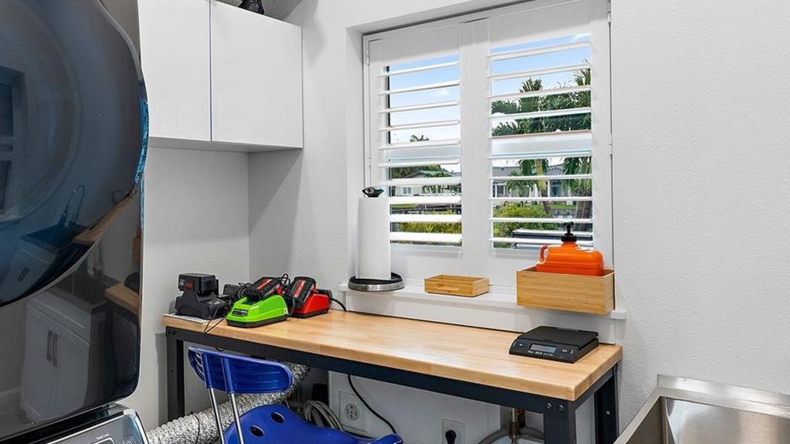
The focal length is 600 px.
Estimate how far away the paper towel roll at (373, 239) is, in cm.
227.7
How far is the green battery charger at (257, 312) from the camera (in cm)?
207.4
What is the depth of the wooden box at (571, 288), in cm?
180.7
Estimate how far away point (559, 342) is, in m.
1.699
